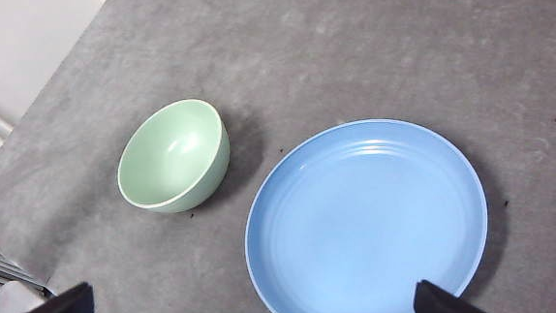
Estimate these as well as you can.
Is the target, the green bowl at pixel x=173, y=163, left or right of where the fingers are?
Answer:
left
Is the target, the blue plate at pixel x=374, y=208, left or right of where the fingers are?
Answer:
right
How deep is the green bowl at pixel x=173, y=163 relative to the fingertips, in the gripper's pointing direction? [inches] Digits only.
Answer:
16.1
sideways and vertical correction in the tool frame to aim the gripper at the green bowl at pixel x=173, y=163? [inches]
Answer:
3.9 left / 3.6 down
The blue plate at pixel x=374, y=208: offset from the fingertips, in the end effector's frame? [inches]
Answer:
4.1 right / 3.1 down / 9.5 forward
